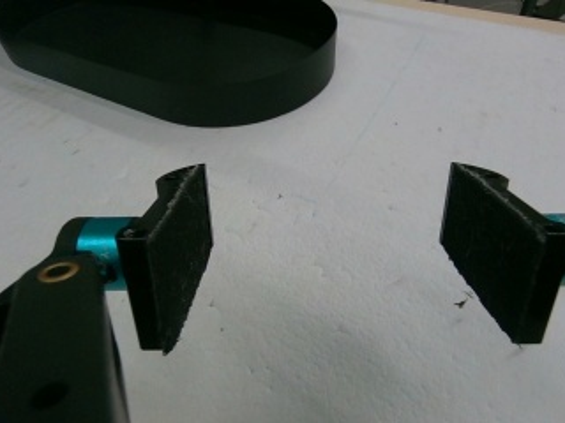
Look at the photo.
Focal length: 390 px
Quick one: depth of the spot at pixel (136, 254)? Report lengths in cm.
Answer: Maybe 7.4 cm.
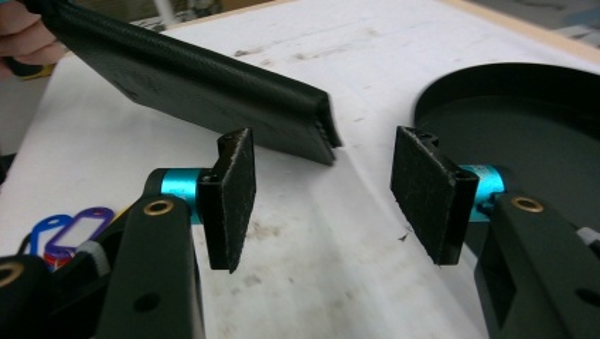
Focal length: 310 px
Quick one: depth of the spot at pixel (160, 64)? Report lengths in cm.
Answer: Maybe 17.6 cm.
